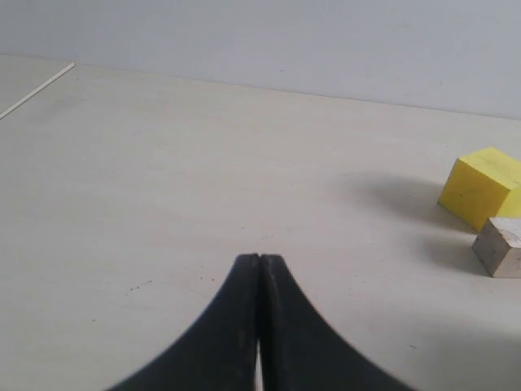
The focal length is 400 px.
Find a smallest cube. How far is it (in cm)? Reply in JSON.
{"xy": [501, 247], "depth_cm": 35.3}
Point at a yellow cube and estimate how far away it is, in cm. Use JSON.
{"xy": [482, 190], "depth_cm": 39.8}
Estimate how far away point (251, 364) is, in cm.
6.7
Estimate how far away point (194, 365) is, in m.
0.064
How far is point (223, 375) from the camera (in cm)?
6.1
